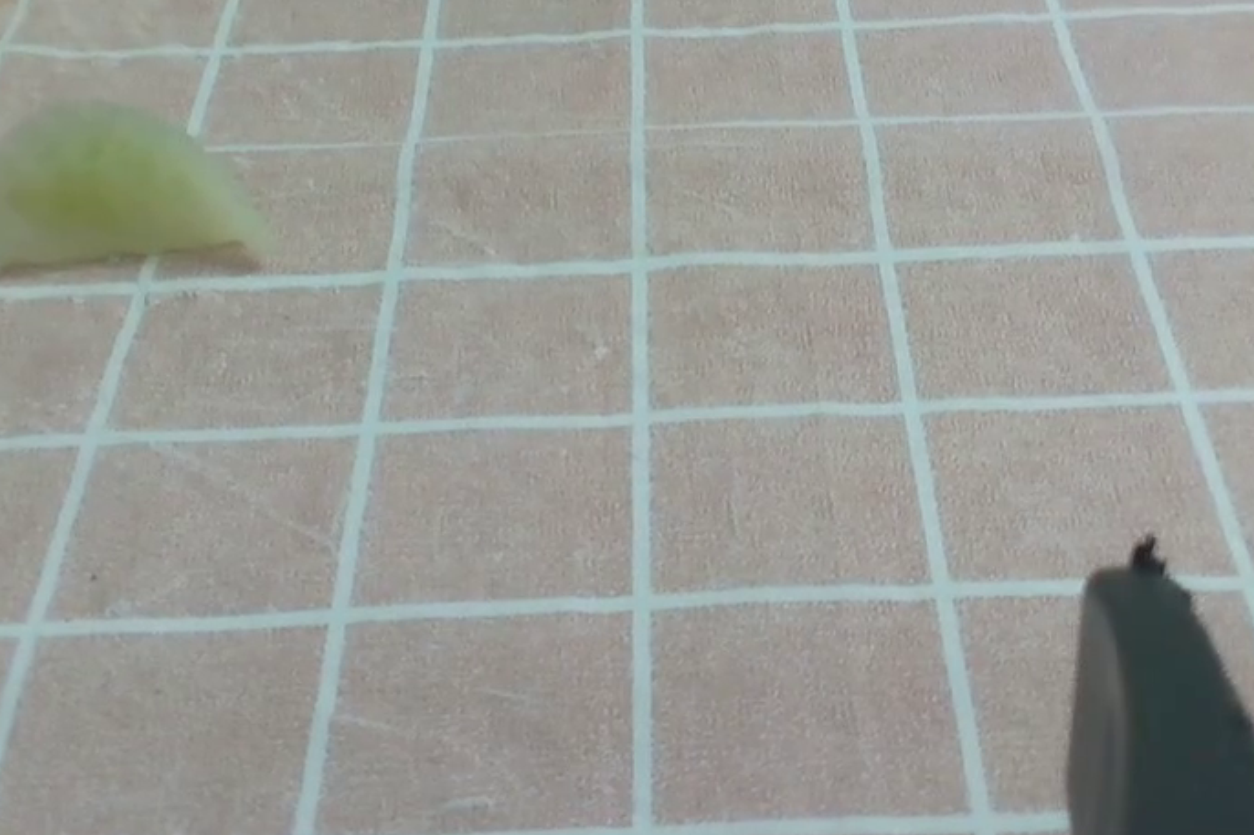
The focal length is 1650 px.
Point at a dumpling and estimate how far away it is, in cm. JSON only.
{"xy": [94, 189], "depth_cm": 32.8}
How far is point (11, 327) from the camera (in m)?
0.322
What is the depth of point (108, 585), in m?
0.277
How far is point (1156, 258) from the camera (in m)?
0.327
